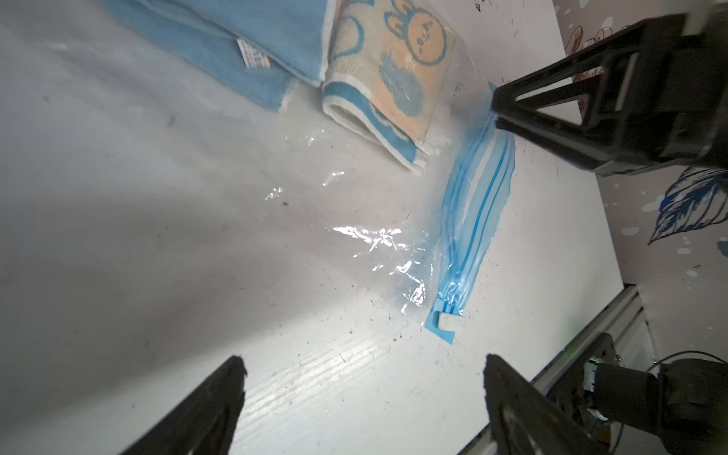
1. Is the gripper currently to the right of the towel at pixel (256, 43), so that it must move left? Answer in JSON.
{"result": true}
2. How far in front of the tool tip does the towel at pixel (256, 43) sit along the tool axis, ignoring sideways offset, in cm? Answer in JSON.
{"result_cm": 12}
